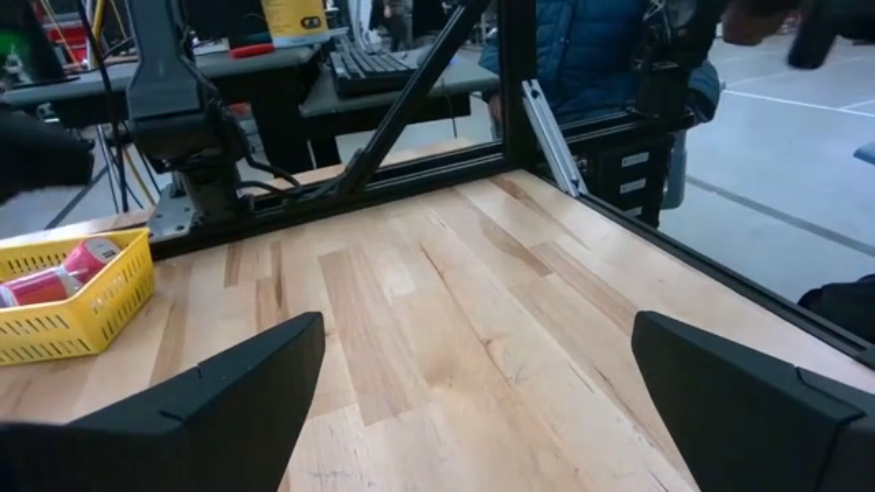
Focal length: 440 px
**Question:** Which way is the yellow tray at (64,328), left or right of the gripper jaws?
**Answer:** left

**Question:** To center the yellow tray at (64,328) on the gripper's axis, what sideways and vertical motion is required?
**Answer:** 284mm left, then 106mm down

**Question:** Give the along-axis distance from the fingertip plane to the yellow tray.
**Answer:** about 181mm

